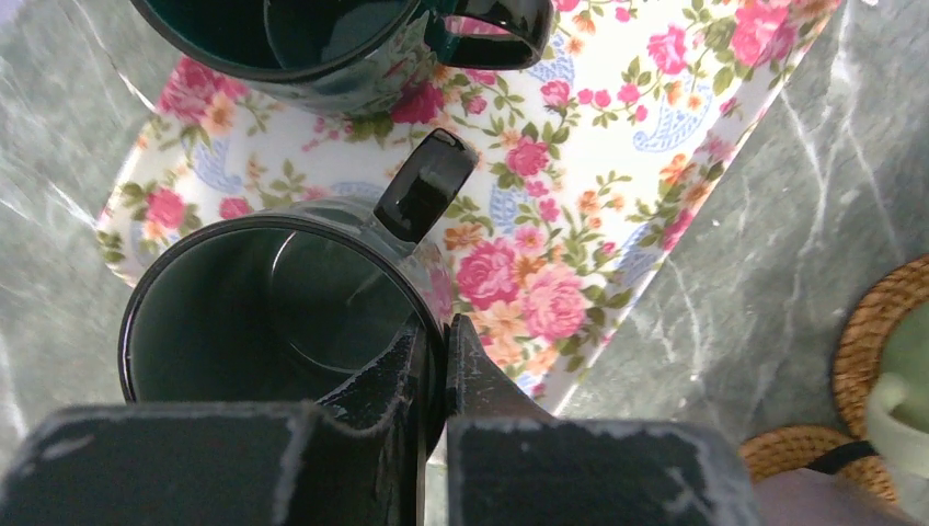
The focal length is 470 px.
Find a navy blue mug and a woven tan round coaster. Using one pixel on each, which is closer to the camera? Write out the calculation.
Navy blue mug: pixel (378, 49), depth ≈ 12.8 cm
Woven tan round coaster: pixel (898, 295), depth ≈ 21.5 cm
Compare the depths: 12.8 < 21.5
Answer: navy blue mug
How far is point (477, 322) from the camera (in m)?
0.219
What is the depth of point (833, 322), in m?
0.223
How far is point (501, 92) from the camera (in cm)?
20.5
